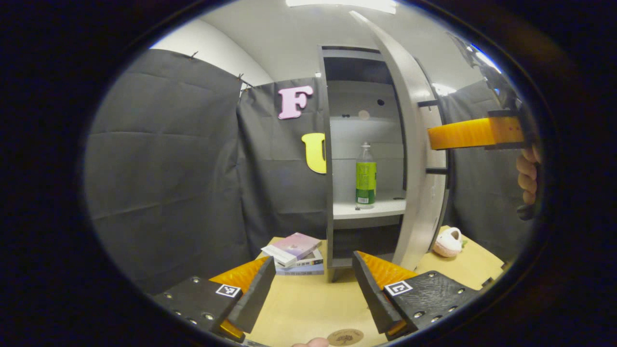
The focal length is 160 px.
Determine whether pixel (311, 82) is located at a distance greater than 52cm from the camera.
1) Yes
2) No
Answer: 1
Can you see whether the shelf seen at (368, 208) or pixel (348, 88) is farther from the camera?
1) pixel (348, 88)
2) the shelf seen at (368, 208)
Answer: 1
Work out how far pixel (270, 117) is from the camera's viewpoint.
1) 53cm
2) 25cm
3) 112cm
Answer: 3
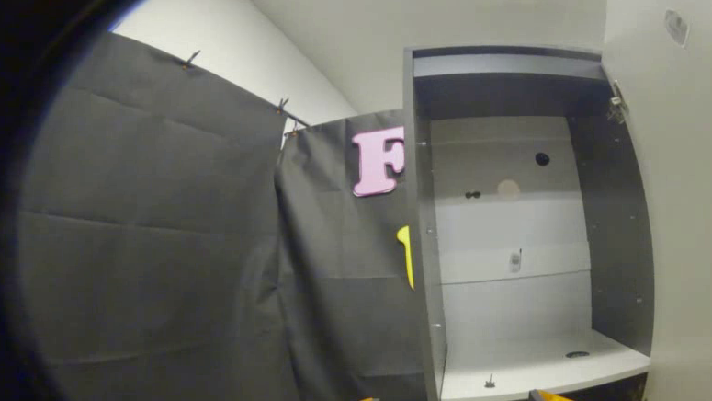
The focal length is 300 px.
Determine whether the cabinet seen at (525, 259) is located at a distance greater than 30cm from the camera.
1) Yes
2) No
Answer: 1
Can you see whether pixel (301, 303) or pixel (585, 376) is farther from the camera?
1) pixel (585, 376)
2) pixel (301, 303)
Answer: 2
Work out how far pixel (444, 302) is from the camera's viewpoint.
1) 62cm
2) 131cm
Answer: 1
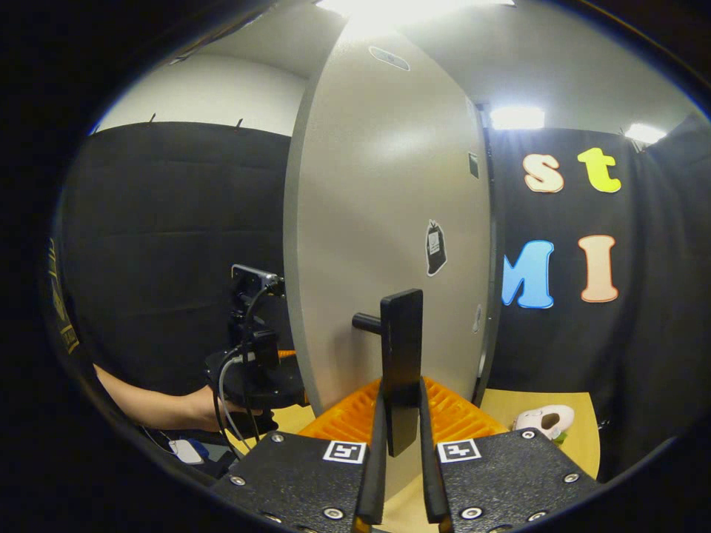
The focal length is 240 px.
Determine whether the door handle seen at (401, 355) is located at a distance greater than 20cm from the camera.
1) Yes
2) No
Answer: 2
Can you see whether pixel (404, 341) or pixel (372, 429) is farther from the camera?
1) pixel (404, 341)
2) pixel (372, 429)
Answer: 1
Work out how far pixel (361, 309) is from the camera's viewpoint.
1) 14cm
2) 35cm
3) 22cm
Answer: 1
